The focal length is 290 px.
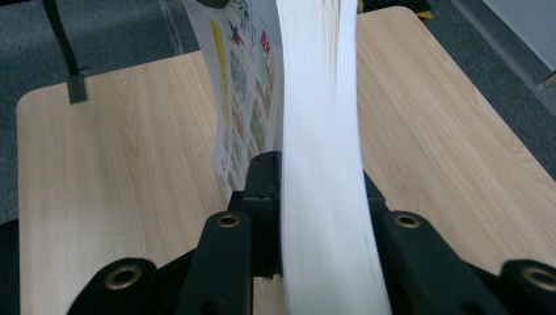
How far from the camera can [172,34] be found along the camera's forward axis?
1243mm

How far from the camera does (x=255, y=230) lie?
0.258 ft

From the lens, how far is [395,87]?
403 mm

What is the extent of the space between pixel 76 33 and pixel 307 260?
61.14 inches

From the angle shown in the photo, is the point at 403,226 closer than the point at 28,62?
Yes

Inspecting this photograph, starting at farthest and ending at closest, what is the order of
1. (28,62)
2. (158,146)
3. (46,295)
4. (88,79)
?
(28,62)
(88,79)
(158,146)
(46,295)

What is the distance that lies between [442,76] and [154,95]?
41.0 cm

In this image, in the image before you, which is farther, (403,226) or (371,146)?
(371,146)

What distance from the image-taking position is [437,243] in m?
0.064

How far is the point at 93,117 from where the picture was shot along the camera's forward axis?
354mm

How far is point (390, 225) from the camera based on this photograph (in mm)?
70

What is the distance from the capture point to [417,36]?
1.477 ft

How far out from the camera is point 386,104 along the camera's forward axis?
389 mm

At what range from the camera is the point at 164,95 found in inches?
14.73

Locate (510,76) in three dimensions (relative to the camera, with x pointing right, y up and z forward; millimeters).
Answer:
(1014, 349, 1224)

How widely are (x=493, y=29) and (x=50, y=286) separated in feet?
5.746

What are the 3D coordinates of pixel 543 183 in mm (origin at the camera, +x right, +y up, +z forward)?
(331, -32, 351)

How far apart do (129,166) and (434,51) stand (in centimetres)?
46.3

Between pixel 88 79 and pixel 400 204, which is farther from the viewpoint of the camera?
pixel 88 79

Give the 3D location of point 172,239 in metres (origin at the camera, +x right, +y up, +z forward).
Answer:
(-0.109, -0.086, 0.297)

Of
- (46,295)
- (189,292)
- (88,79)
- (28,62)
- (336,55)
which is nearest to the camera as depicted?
(189,292)

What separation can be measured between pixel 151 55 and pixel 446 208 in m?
1.223

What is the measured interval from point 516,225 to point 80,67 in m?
1.418
